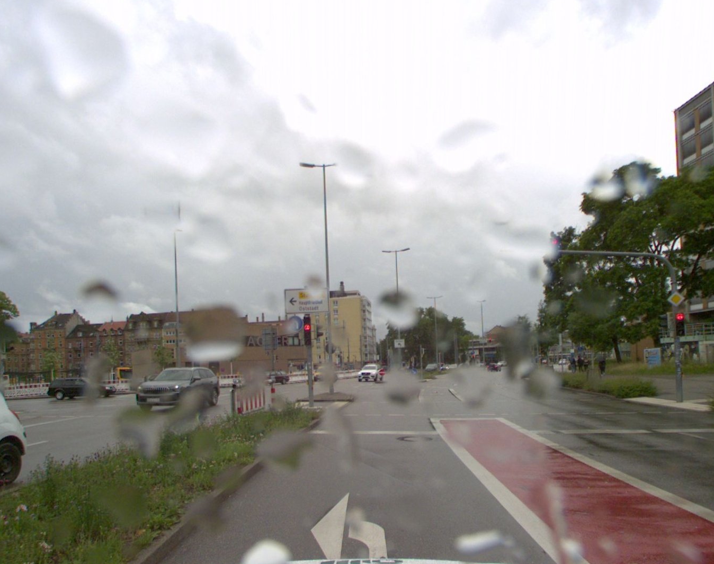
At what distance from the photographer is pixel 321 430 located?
39.1 feet

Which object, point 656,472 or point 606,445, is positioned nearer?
point 656,472

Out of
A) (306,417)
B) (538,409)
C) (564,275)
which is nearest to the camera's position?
(306,417)

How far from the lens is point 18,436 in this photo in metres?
6.67

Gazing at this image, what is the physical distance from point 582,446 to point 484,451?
191 centimetres

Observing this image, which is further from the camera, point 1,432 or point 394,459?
point 394,459

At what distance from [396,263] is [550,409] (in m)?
32.8

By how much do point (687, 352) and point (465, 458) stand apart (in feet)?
127

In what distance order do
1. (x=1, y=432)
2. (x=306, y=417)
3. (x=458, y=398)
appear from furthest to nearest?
(x=458, y=398) > (x=306, y=417) > (x=1, y=432)

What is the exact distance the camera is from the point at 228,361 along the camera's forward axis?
5745 centimetres

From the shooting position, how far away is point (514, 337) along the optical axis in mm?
57100

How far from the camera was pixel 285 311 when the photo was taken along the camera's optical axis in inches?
775

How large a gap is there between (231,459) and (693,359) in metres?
39.6

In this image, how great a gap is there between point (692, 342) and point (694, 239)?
2132 cm

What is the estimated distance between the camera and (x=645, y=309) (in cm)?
4523

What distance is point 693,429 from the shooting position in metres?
10.9

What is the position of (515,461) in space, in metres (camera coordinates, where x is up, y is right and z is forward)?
(-2.78, 2.50, 7.76)

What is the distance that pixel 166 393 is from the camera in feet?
62.2

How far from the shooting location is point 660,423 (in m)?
12.4

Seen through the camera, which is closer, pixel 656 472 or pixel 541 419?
pixel 656 472

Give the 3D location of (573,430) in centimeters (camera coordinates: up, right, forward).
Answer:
(-330, 490, 1127)

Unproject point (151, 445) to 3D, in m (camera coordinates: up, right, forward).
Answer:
(-2.49, -3.18, 7.61)

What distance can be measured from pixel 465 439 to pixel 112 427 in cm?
938
